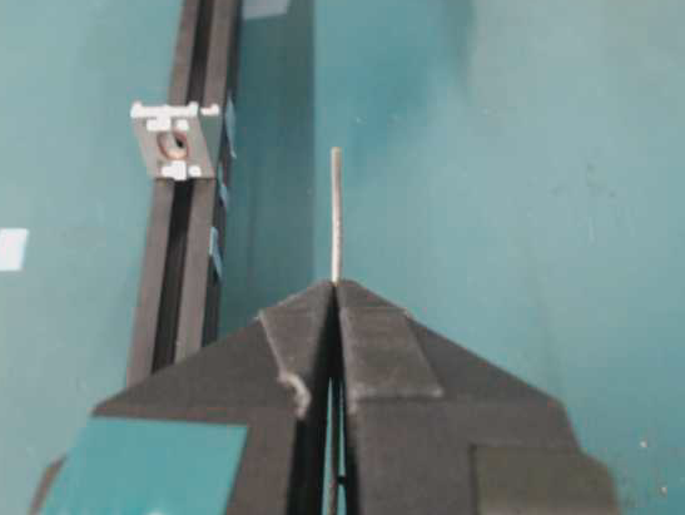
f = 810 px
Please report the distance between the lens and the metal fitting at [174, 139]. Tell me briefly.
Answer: The range from the camera to the metal fitting at [174, 139] is 24.0 centimeters.
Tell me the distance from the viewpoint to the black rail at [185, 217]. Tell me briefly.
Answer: The black rail at [185, 217] appears at a camera distance of 24.7 centimeters.
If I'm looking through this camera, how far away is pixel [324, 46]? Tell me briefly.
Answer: Measured from the camera, pixel [324, 46] is 33.6 centimeters away.
